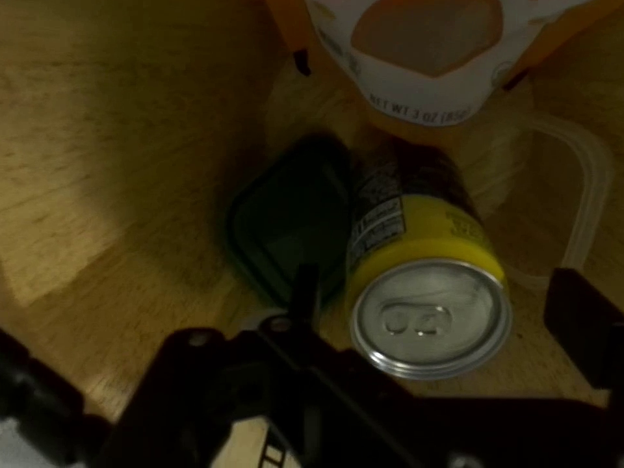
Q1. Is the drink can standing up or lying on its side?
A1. The can is lying on its side.

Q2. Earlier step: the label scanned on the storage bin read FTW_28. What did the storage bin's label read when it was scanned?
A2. FTW_28

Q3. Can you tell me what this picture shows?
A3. A dim view of a wooden surface with a yellow and dark drink can, a dark green lid-like object, part of an orange and white food package and a clear plastic rim, with black gripper parts in the foreground.

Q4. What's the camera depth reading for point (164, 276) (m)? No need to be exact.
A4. 0.24

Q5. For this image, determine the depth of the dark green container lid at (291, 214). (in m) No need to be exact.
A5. 0.25

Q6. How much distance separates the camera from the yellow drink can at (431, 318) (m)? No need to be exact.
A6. 0.16

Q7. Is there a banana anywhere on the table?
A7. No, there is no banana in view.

